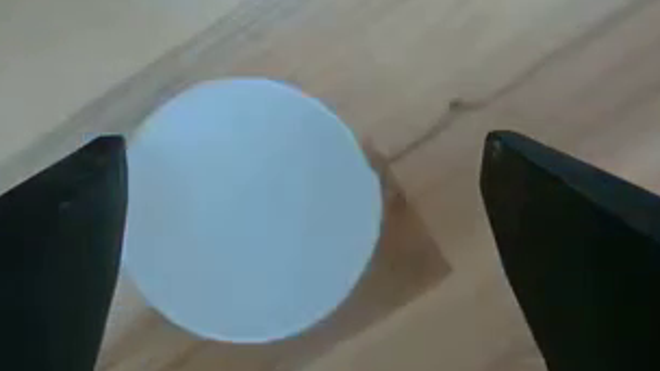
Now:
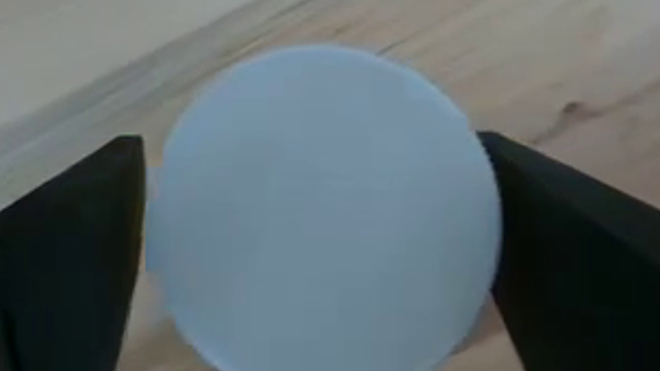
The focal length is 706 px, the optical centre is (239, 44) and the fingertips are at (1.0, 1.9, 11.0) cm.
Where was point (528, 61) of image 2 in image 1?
[415, 70]
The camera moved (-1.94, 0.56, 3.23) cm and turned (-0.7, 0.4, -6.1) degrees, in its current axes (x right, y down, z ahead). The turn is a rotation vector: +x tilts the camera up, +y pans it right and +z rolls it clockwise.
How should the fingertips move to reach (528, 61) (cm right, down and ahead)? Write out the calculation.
Same point in image 1: (415, 70)
Lens distortion: small
Without the rotation = (415, 70) rotated by (0.7, -0.4, 6.1) degrees = (406, 80)
Disparity in x = 406 - 528 = -122 px
Pixels from centre = 406 - 239 = 167 px
Depth = (focal length × move right - pixels from centre × move ahead) / disparity = (706 × (-1.94) - 167 × 3.23) / (-122) = (-1369.64 - 539.41) / (-122) = -1909.05 / (-122) = 15.6 cm
Right of the camera = (x - centre x) × depth / focal length = (528 - 239) × 15.6 / 706 = 6.4 cm
Down from the camera = (y - centre y) × depth / focal length = (61 - 44) × 15.6 / 706 = 0.4 cm
Offset = (right, down, depth) - fingertips = (6.4, 0.4, 15.6) - (1.0, 1.9, 11.0) = (5.4, -1.5, 4.6) cm
Would the fingertips close on that exact spot? no
